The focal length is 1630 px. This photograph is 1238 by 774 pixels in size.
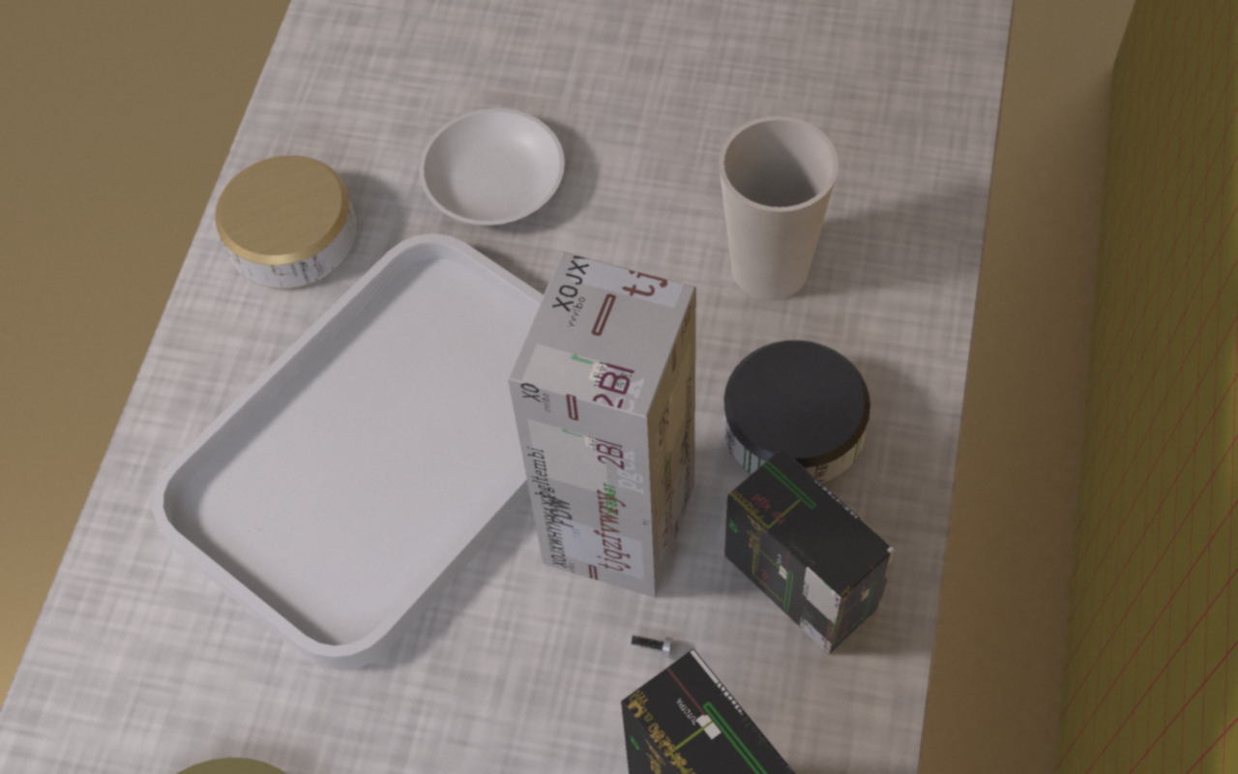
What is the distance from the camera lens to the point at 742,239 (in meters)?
0.962

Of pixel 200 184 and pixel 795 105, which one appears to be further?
pixel 200 184

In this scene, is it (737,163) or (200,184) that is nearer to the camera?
(737,163)

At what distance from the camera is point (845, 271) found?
102.6cm

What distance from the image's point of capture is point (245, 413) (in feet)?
3.201

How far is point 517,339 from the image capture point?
100.6 cm

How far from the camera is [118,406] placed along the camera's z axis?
1.830 meters

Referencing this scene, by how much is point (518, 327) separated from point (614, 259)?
3.09 inches

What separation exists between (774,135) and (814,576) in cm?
27.4

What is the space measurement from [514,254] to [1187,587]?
0.539 meters

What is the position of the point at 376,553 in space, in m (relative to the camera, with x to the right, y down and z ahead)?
(-0.140, 0.096, 0.938)

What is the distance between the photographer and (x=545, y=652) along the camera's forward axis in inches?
35.73

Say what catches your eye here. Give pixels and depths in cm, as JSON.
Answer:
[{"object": "can", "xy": [796, 408], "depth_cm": 93.8}]

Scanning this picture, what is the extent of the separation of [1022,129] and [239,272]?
121.7cm

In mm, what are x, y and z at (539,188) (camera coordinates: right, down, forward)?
(-52, -129, 1059)

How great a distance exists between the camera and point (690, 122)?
1.089 m

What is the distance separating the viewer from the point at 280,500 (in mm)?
957

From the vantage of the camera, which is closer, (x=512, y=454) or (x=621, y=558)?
(x=621, y=558)
